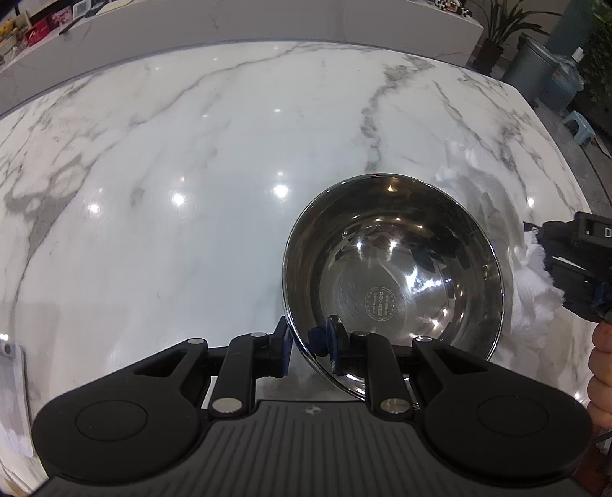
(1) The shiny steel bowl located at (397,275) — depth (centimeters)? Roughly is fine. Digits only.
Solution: 19
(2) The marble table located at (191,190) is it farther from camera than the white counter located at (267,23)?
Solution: Nope
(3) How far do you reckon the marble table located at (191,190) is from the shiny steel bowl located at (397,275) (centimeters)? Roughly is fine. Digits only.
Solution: 18
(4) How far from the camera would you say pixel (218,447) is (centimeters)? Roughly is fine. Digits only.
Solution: 5
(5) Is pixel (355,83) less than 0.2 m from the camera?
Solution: Nope
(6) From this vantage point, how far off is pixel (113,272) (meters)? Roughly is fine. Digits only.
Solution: 0.18
